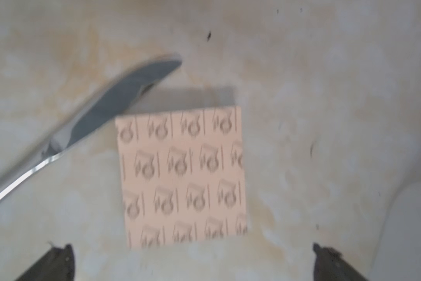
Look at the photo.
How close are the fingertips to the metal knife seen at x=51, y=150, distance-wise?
I'd put it at 0.108 meters.
